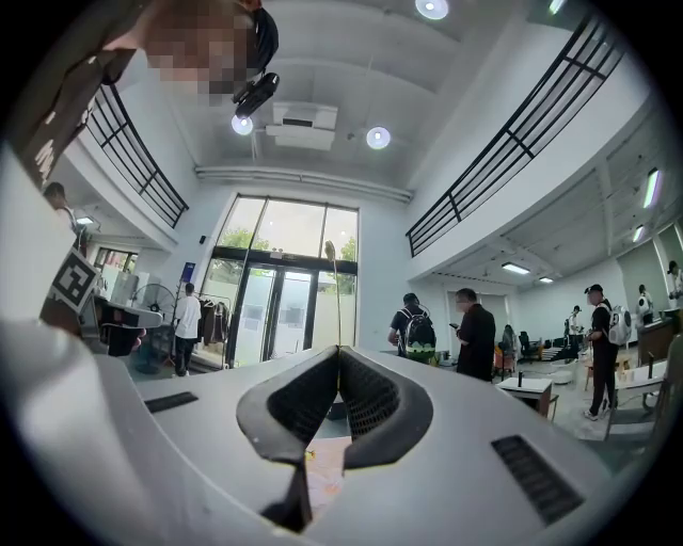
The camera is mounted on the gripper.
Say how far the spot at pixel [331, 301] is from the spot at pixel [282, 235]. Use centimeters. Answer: 193.6 cm
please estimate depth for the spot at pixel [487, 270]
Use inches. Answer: 121.9 in
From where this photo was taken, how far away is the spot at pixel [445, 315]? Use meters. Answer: 3.384 m
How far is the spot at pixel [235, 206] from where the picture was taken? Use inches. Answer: 143.3 in
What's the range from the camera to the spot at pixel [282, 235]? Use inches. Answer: 143.8 in
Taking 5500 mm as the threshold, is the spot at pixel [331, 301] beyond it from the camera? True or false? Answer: False
